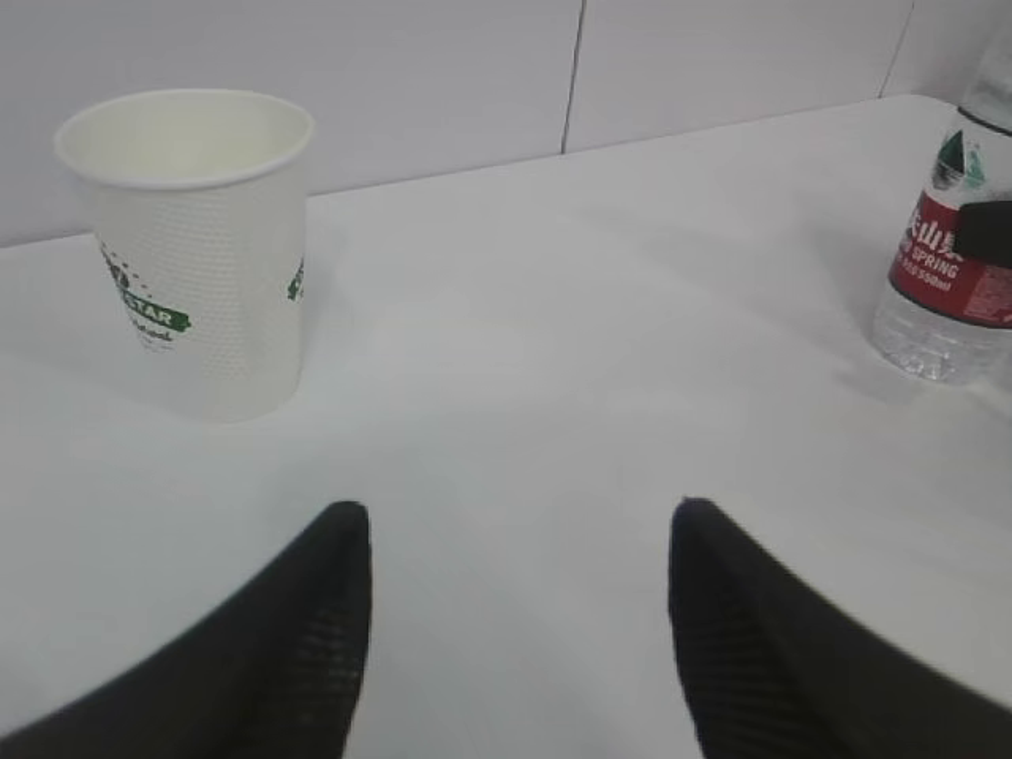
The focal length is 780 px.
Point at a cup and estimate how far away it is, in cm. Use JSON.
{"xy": [196, 263], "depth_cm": 27.3}
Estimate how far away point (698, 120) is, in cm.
67.3
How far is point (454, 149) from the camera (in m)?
0.552
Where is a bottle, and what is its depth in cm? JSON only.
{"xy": [952, 239], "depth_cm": 35.0}
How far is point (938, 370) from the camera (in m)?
0.397
